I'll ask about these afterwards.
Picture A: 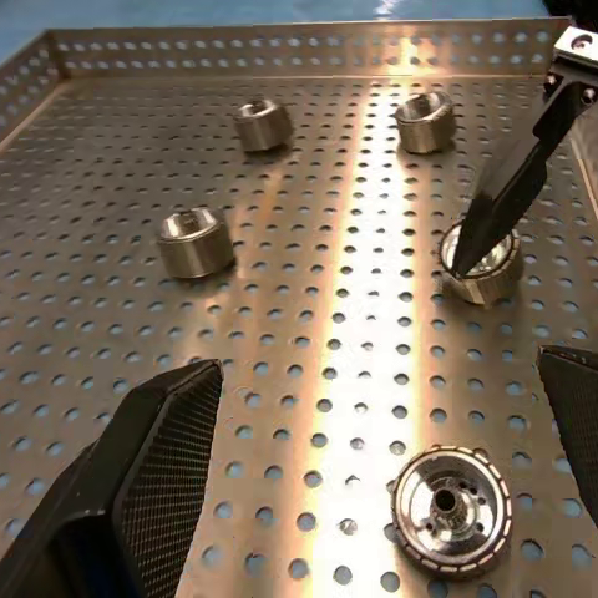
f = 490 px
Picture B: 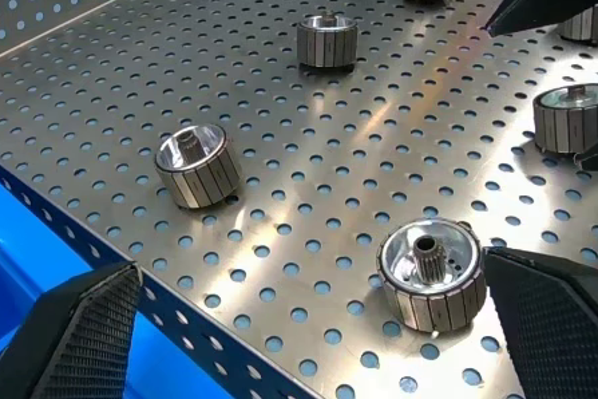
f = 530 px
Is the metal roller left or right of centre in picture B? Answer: left
